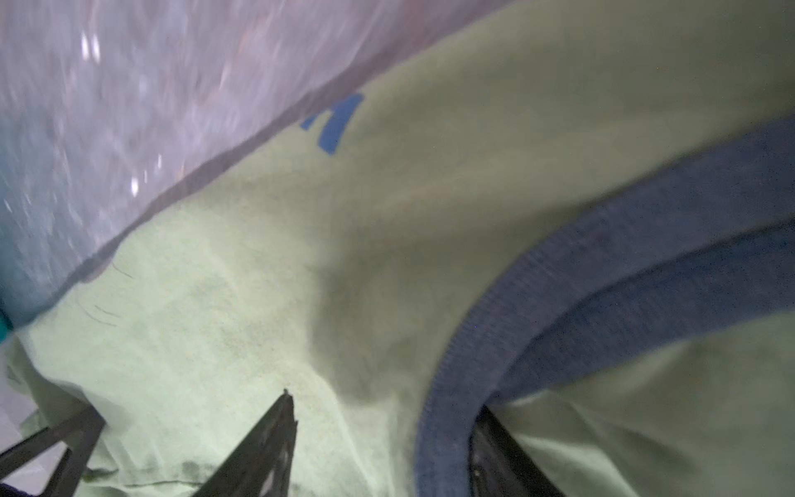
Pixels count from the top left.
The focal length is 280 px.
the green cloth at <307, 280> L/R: left
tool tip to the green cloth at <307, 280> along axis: 2 cm
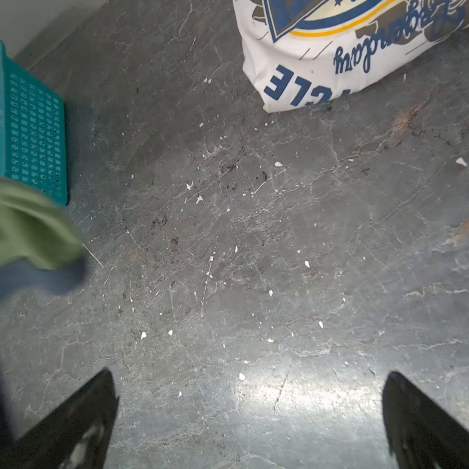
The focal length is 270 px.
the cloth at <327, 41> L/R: right
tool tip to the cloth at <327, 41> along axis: 23 cm
